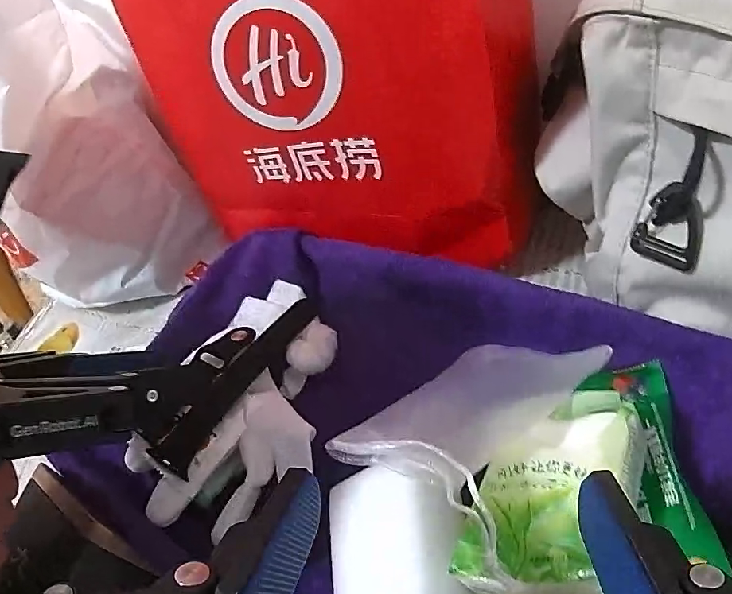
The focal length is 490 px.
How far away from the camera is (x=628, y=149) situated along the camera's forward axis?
19.8 centimetres

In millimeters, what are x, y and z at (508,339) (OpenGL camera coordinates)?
(75, -22, -252)

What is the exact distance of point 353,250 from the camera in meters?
0.300

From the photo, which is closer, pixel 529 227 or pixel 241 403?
pixel 241 403

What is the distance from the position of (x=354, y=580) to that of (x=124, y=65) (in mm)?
461

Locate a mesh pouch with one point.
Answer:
[480, 384]

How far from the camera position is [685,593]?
5.6cm

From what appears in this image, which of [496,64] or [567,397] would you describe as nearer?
[567,397]

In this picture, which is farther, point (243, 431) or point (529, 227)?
point (529, 227)

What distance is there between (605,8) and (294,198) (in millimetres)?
213

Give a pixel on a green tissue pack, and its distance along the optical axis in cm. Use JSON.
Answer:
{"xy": [542, 511], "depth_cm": 13.7}

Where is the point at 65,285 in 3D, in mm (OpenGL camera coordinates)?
(-256, 17, -359)

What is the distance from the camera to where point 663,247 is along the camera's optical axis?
0.618 feet

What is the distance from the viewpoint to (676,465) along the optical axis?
6.16 inches

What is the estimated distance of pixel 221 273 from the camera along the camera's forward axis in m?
0.326

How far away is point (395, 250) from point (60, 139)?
0.259m

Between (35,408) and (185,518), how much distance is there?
104 millimetres

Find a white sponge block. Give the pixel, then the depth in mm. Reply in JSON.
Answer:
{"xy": [400, 574], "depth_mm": 146}

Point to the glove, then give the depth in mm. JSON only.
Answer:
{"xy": [273, 438], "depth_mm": 224}

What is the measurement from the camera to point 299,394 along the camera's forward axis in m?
0.272

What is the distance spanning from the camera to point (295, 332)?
28.1 cm
